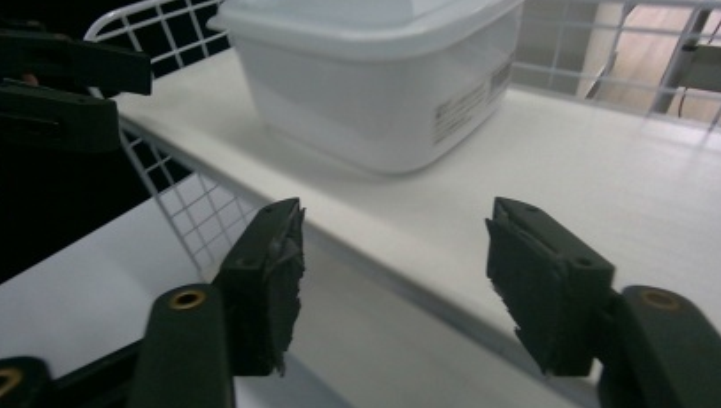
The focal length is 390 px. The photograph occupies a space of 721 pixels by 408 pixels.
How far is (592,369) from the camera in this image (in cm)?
7.2

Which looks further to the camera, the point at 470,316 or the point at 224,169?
the point at 224,169

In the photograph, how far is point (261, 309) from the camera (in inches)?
2.78

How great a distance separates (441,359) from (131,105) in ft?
0.958

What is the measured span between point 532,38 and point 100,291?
1585 mm

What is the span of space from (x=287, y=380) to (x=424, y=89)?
26.8cm

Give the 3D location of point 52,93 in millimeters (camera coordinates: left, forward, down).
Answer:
(127, 159, -46)

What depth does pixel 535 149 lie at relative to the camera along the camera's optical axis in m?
0.182

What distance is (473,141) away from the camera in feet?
0.624

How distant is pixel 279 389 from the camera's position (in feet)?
1.020

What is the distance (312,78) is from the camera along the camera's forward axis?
15.7 centimetres

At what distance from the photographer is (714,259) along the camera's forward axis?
13.3 centimetres

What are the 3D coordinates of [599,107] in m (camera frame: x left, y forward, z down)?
(-0.128, 0.203, -0.052)

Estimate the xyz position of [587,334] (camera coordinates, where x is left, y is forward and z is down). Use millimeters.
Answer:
(-42, 70, 24)

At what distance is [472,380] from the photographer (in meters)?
0.283

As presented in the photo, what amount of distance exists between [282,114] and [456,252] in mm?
109

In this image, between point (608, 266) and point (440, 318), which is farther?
point (440, 318)

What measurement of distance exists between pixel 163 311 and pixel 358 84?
105mm

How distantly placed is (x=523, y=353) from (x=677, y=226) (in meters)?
0.102

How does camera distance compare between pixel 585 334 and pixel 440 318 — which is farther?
pixel 440 318

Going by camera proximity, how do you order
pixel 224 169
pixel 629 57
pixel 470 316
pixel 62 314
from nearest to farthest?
1. pixel 470 316
2. pixel 224 169
3. pixel 62 314
4. pixel 629 57

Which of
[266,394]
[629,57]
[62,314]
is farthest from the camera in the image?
[629,57]

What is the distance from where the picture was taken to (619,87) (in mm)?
1788
